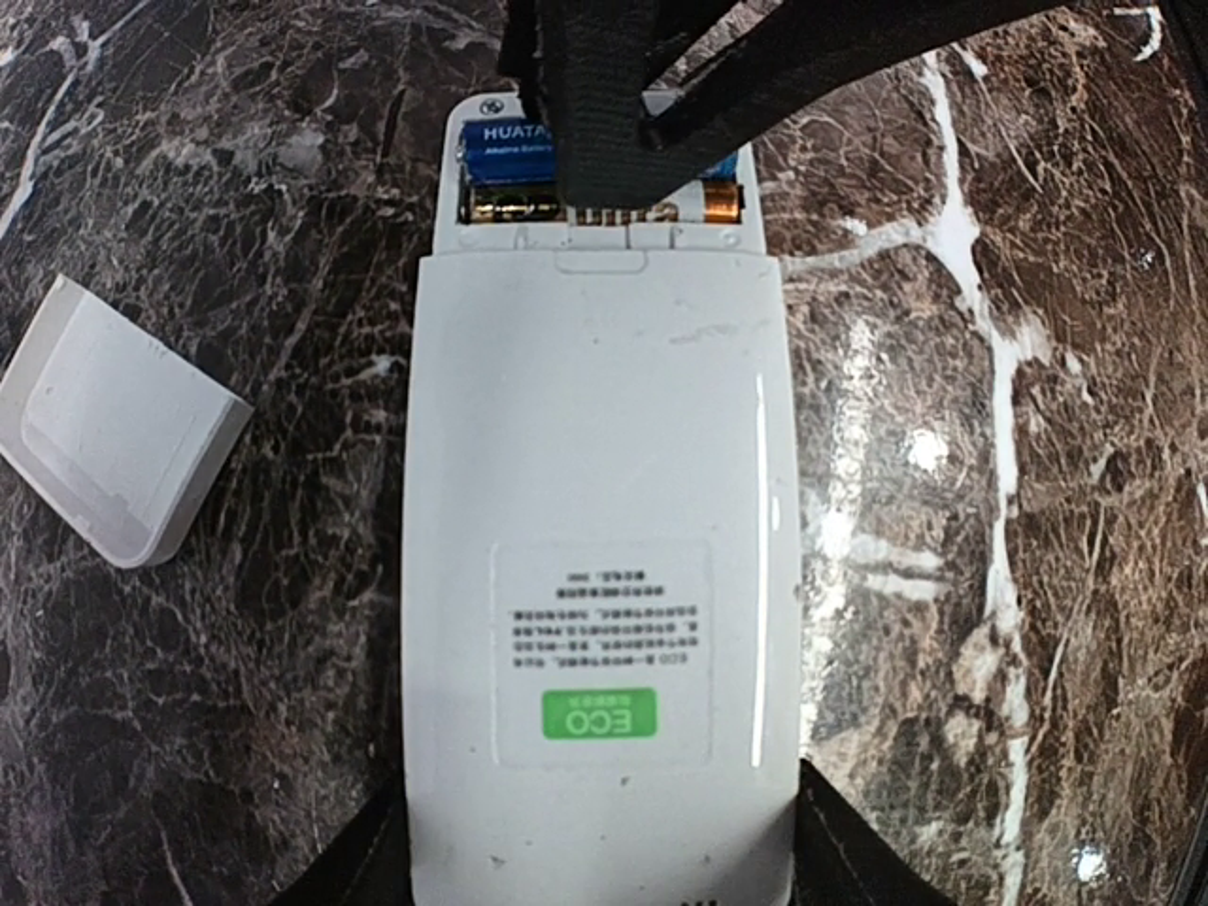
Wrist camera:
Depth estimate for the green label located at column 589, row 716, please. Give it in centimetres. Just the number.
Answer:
7.9
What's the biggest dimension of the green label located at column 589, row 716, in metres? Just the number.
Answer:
0.014
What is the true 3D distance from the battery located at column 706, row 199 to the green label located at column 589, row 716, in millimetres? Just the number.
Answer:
77
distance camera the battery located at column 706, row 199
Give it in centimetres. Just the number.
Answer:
9.3
